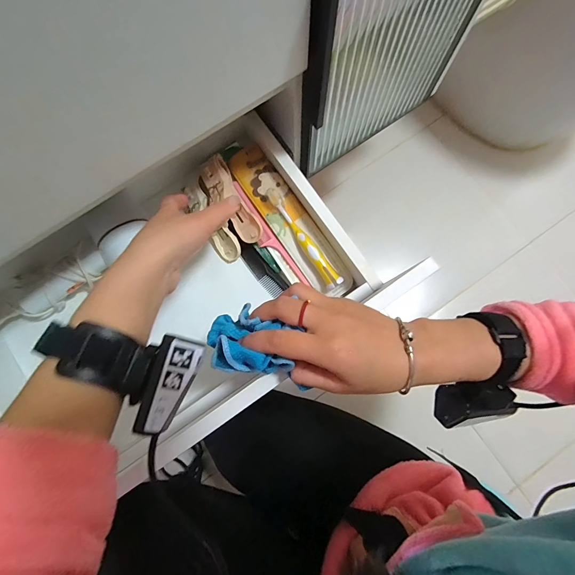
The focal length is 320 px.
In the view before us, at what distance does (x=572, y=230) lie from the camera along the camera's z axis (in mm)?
825

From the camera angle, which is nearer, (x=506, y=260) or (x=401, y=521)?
(x=401, y=521)

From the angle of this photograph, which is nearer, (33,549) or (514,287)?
(33,549)

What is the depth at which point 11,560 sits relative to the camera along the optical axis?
0.147 metres

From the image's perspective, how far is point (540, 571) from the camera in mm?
170

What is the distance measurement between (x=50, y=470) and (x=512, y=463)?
2.838 feet

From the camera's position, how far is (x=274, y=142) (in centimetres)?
40.1

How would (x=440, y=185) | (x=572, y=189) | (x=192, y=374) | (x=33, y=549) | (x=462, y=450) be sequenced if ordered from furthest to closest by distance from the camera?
(x=572, y=189)
(x=440, y=185)
(x=462, y=450)
(x=192, y=374)
(x=33, y=549)

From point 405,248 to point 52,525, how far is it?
3.206 ft

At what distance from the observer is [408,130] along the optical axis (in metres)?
0.841

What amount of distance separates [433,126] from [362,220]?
0.978ft

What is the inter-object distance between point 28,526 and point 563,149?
1.245 metres

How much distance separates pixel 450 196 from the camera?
87.5 cm

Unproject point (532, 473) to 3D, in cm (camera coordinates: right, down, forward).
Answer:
(52.5, 40.0, 68.7)

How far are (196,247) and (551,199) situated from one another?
1.225 m

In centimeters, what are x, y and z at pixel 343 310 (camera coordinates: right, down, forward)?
(4.5, 1.8, 25.6)

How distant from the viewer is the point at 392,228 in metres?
0.960

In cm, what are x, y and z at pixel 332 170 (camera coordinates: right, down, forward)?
(12.6, -32.7, 89.5)

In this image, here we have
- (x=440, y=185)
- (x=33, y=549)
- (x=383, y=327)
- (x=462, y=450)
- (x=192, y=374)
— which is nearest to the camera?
(x=33, y=549)

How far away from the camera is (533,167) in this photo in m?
0.981

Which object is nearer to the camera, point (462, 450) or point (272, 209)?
point (272, 209)

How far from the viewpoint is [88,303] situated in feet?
0.707

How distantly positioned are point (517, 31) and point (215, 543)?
3.538 ft
